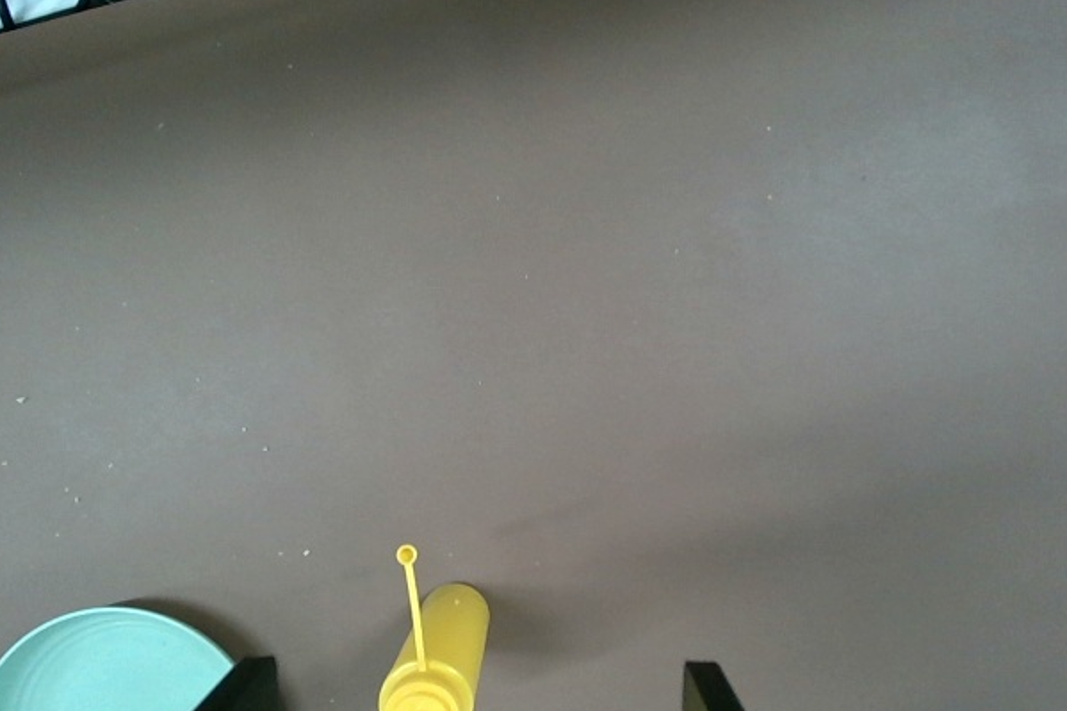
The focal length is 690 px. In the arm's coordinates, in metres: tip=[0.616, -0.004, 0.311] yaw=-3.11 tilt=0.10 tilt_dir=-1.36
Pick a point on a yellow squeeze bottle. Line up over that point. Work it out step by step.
Yellow squeeze bottle: pixel (428, 690)
Where the gripper would land: (521, 502)
Error right in the picture ~ -0.042 m
Error up in the picture ~ -0.072 m
Picture right, in the arm's axes = (cos(yaw), sin(yaw)) = (cos(-3.11), sin(-3.11)) = (-1.000, -0.032)
Picture up, in the arm's axes = (-sin(yaw), cos(yaw)) = (0.032, -1.000)
Move = error right * picture right + error up * picture up = -0.042 * (-1.000, -0.032) + (-0.072) * (0.032, -1.000) = (0.040, 0.073) m
Goal = tip + move = (0.616, -0.004) + (0.040, 0.073) = (0.656, 0.069) m
Length of the move = sqrt(0.040**2 + 0.073**2) = 0.083 m
Lined up already (within 0.02 m)? 0.083 >= 0.02, so no
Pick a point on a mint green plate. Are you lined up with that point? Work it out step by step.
Mint green plate: pixel (104, 679)
Where the gripper would land: (521, 502)
Error right in the picture ~ -0.294 m
Error up in the picture ~ -0.120 m
Picture right, in the arm's axes = (cos(yaw), sin(yaw)) = (cos(-3.11), sin(-3.11)) = (-1.000, -0.032)
Picture up, in the arm's axes = (-sin(yaw), cos(yaw)) = (0.032, -1.000)
Move = error right * picture right + error up * picture up = -0.294 * (-1.000, -0.032) + (-0.120) * (0.032, -1.000) = (0.290, 0.129) m
Goal = tip + move = (0.616, -0.004) + (0.290, 0.129) = (0.906, 0.125) m
Length of the move = sqrt(0.290**2 + 0.129**2) = 0.317 m
Lined up (within 0.02 m)? 0.317 >= 0.02, so no
